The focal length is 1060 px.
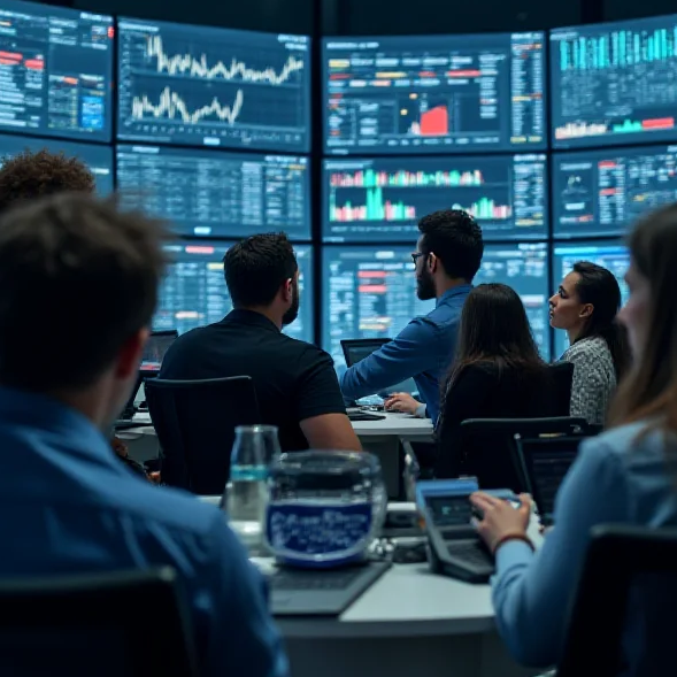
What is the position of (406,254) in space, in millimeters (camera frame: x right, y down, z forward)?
(336, -415, 5220)

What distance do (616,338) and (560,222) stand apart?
174 centimetres

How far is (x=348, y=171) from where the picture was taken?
526 cm

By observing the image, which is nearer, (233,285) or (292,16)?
(233,285)

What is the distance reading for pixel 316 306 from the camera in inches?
208

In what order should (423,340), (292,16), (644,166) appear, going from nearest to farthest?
(423,340)
(644,166)
(292,16)

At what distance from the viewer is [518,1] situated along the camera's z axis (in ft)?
19.3

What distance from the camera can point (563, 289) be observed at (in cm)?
375

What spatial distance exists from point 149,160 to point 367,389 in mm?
1787

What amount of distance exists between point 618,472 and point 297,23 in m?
5.21

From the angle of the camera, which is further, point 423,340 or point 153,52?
point 153,52

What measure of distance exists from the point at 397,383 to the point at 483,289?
92cm

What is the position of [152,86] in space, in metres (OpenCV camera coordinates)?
(-0.88, -1.20, 5.06)

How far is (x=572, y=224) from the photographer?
5.08 metres

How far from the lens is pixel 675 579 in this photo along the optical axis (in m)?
1.06

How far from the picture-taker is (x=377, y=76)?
5.25m

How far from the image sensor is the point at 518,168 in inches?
202

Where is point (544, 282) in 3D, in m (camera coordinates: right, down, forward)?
(1.01, -0.28, 5.14)

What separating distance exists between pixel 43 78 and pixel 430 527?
3.75m

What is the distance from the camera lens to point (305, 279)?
5.27 meters

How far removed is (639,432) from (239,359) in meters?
1.83

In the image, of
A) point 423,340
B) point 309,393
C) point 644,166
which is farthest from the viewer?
point 644,166

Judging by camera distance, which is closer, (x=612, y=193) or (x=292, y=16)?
(x=612, y=193)
